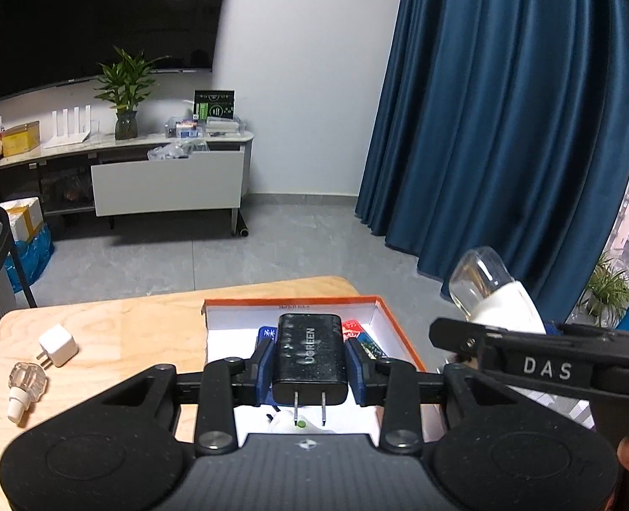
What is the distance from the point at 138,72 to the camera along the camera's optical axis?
3.257 feet

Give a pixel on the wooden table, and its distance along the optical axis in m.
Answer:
(133, 323), 0.358 m

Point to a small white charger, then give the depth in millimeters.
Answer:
(58, 346), 260 millimeters

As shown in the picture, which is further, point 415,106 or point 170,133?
point 415,106

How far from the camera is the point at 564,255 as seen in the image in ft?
2.412

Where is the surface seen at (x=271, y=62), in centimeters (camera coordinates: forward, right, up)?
(135.2, -21.0, 96.8)

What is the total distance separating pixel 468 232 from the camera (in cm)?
111.7

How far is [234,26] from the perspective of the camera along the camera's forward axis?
3.929 feet

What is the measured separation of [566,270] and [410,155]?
86.9 centimetres

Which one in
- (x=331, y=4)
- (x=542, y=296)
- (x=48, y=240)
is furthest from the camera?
(x=331, y=4)

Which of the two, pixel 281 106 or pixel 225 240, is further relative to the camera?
pixel 281 106

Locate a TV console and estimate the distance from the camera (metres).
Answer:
[167,187], 1.083 metres

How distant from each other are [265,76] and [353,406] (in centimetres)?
154.2

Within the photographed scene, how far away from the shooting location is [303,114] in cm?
156.4

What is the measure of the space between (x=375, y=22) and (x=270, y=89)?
70.1 cm

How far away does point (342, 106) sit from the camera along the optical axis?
1590mm

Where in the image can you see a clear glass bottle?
(27, 384)

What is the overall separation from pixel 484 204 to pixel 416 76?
0.713 m

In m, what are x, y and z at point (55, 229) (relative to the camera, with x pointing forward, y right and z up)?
(1.171, -1.279, 0.155)

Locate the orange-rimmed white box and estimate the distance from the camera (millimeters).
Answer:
(389,319), 388 millimeters

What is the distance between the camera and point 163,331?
35.8 centimetres

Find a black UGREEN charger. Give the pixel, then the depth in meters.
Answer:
(310, 357), 0.132 meters

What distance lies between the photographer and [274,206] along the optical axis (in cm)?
178.1
